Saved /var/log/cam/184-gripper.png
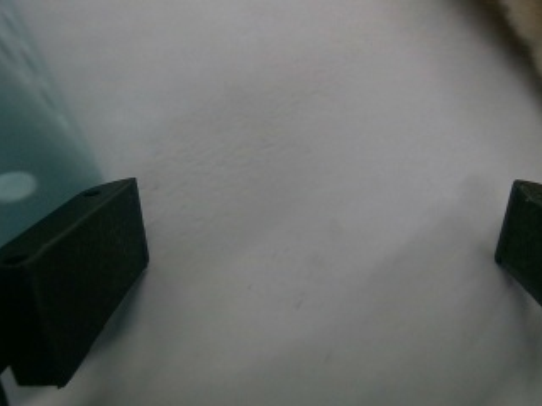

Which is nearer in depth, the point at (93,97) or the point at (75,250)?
the point at (75,250)
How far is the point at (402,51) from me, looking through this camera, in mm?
~125 millimeters
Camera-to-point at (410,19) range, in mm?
~131 millimeters
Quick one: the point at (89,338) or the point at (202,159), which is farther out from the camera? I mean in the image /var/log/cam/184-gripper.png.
the point at (202,159)
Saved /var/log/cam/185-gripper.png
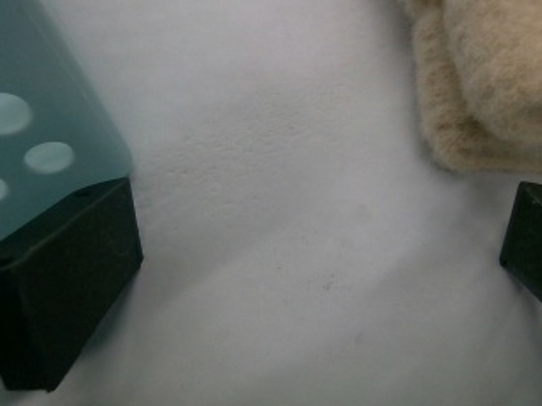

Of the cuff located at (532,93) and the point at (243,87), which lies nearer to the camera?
the cuff located at (532,93)
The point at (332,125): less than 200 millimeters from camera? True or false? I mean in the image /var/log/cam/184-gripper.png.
true
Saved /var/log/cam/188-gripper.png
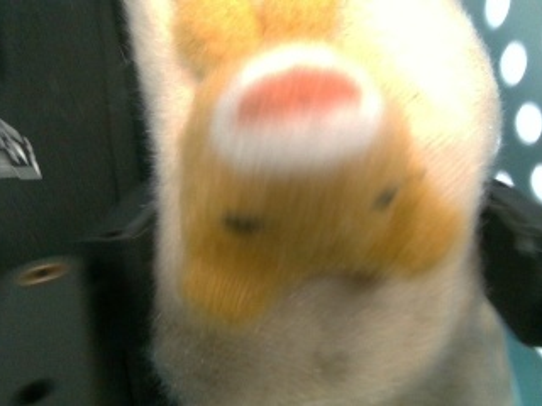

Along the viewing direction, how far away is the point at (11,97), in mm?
~91 millimeters
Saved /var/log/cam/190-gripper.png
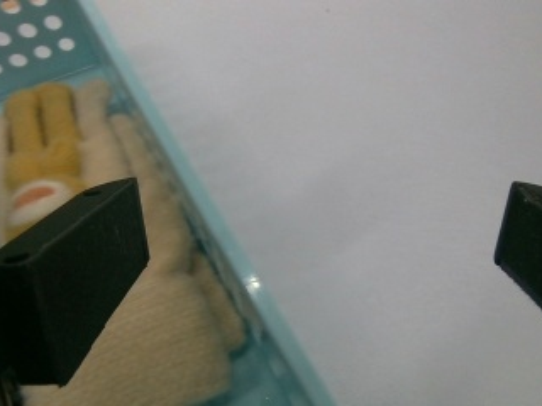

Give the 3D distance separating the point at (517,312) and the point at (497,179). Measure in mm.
~83 millimeters
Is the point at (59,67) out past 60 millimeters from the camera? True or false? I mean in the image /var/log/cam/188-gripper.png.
true
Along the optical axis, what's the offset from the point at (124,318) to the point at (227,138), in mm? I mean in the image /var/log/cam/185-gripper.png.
~23 millimeters
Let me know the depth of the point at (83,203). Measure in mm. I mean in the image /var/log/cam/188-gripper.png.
~89 millimeters
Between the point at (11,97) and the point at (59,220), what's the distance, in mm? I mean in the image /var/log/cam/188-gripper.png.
~33 millimeters
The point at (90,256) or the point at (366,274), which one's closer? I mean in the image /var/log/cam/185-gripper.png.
the point at (90,256)
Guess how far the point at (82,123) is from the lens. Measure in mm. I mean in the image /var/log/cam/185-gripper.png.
~83 millimeters
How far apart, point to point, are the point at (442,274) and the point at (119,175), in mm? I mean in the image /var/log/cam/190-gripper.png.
~178 millimeters
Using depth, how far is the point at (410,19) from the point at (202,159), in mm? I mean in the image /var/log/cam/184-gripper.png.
~93 millimeters
